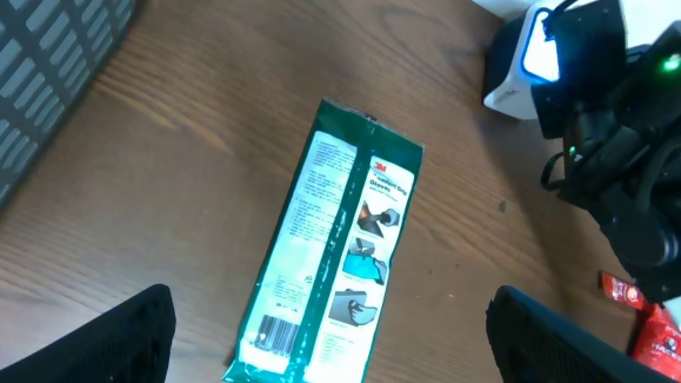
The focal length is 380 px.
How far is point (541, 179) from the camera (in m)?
0.517
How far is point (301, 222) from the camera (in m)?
0.392
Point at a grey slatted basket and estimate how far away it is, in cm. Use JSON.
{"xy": [41, 10], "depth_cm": 20.8}
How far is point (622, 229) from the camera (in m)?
0.257
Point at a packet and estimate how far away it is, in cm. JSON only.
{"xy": [311, 318], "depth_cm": 37.3}
